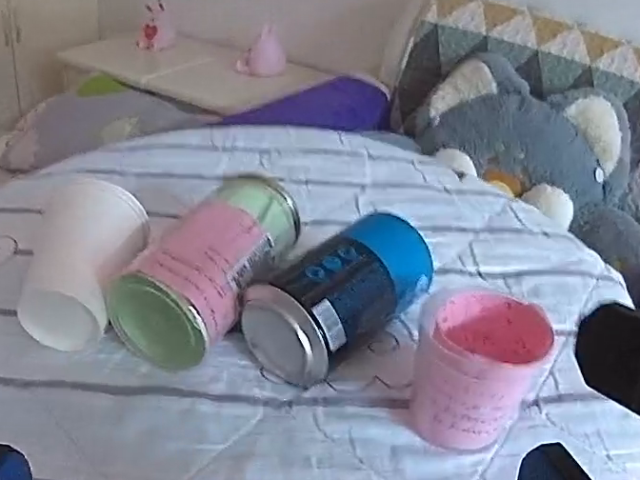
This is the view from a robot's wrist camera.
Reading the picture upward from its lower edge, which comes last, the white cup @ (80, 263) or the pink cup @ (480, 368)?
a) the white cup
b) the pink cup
a) the white cup
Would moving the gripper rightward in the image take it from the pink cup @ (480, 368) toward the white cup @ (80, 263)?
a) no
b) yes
a) no
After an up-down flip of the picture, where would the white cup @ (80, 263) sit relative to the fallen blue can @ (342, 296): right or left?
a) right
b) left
b) left
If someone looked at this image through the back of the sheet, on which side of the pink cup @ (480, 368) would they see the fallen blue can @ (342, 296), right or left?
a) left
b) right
b) right
